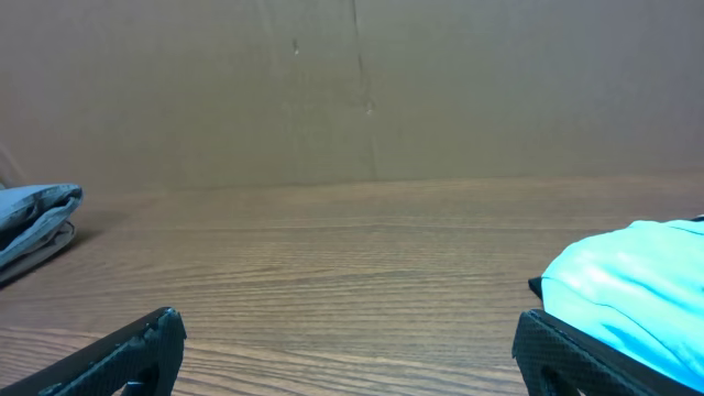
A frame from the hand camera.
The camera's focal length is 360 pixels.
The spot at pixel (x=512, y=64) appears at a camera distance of 20.2 in.
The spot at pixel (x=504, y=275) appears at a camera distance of 14.9 in.
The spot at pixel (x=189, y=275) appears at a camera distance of 17.9 in.
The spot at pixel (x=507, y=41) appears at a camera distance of 19.7 in.
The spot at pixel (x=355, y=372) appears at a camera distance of 11.6 in.
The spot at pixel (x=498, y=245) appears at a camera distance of 16.8 in.
